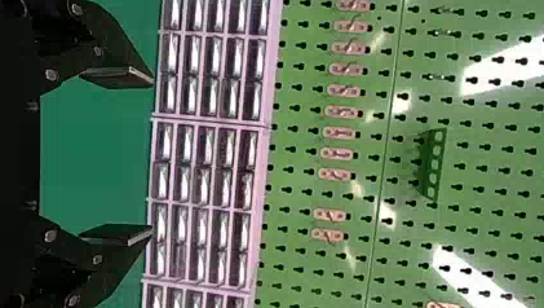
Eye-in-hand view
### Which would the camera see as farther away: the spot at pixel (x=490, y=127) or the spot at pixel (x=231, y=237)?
The spot at pixel (x=490, y=127) is farther.

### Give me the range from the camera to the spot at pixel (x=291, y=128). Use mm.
Roughly 705 mm from the viewpoint.

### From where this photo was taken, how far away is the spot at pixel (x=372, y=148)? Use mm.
About 661 mm from the camera.

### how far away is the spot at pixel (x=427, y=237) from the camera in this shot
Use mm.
The camera is 659 mm from the spot at pixel (x=427, y=237).

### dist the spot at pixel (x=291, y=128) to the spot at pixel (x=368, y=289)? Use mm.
Close to 441 mm.

